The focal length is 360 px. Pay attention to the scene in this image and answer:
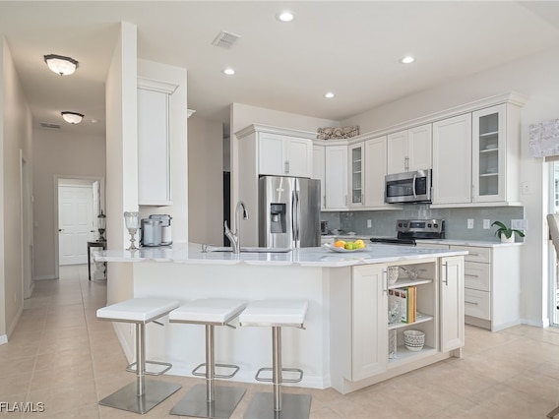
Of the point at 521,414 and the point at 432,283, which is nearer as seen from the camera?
the point at 521,414

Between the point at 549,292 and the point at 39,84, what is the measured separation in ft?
21.2

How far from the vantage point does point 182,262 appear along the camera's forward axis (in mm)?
2232

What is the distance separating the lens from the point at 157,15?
9.85 ft

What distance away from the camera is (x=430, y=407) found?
2.14 metres

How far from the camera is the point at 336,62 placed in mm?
3933

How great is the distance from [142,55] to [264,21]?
146 centimetres

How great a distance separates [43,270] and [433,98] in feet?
24.2

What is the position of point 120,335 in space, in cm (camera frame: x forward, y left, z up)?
(332, 143, -114)

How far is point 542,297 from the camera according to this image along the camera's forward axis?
3679mm

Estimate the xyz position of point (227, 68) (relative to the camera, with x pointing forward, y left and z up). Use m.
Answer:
(4.10, 0.58, 1.59)

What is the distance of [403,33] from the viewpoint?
3.28 metres

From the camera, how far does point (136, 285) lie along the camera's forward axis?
8.64 feet

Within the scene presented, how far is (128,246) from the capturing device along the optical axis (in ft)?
10.1

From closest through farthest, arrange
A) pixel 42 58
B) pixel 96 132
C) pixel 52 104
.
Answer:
pixel 42 58 < pixel 52 104 < pixel 96 132

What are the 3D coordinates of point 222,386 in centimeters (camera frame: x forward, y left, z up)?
(243, 38, -118)

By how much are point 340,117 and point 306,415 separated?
505 cm

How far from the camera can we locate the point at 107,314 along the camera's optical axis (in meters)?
2.10

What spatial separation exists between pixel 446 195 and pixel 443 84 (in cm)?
147

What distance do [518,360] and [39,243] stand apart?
7.64 metres

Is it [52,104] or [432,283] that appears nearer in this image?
[432,283]

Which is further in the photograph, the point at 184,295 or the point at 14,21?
the point at 14,21

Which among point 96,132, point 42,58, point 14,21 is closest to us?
point 14,21
